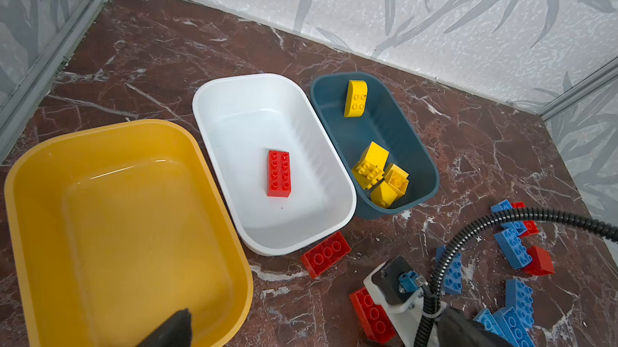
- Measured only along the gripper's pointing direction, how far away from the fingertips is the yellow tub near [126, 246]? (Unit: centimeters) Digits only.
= 16.5
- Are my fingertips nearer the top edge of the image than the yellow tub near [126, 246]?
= no
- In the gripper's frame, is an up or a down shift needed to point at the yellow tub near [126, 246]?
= down
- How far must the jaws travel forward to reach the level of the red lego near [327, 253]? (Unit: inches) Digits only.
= 8.0
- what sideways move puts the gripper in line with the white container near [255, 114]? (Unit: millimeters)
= left by 93
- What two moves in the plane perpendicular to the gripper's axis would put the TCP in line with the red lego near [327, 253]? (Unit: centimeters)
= right by 2.1, then down by 14.7
